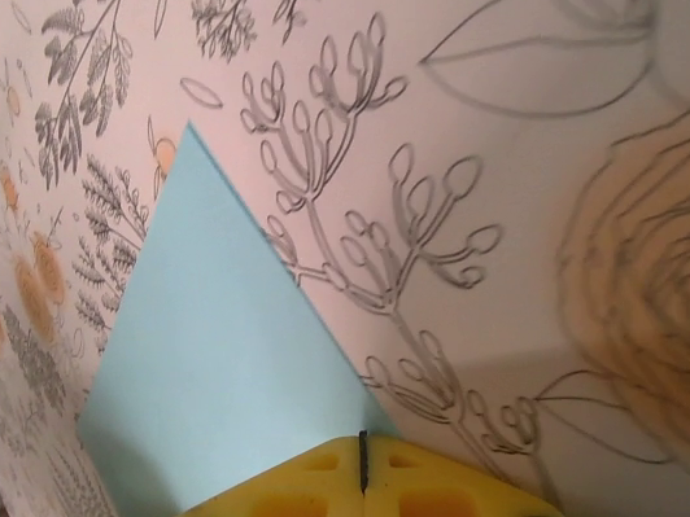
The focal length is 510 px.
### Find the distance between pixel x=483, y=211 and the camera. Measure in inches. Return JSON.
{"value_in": 2.5}

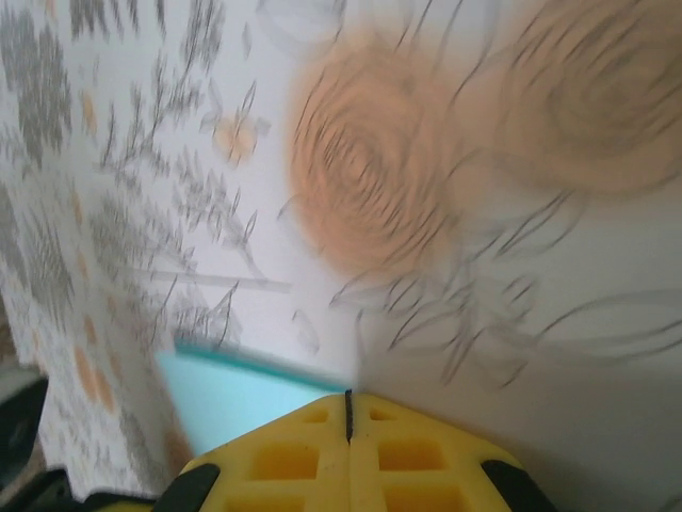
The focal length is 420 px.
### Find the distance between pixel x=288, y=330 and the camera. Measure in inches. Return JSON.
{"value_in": 4.2}

